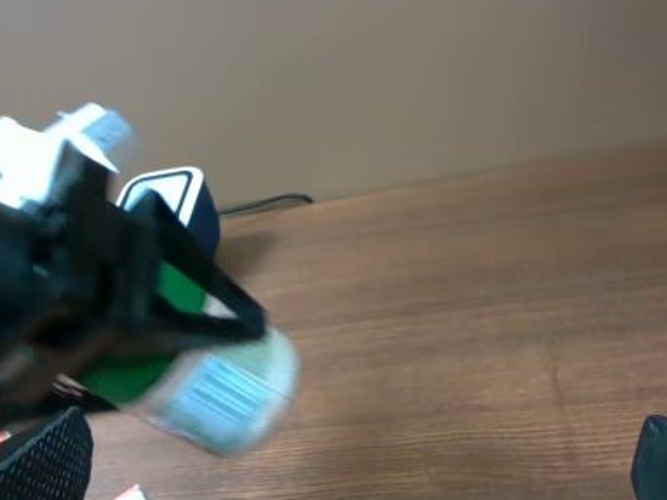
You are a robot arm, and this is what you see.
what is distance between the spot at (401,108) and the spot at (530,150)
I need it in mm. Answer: 143 mm
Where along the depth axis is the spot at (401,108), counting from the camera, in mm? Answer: 572 mm
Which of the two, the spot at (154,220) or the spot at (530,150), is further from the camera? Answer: The spot at (530,150)
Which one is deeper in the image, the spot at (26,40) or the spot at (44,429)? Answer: The spot at (26,40)
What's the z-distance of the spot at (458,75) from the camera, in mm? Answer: 549 mm
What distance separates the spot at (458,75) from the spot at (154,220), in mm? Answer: 415 mm
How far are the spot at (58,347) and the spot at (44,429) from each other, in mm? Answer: 105 mm
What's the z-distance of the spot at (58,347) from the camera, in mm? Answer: 182 mm
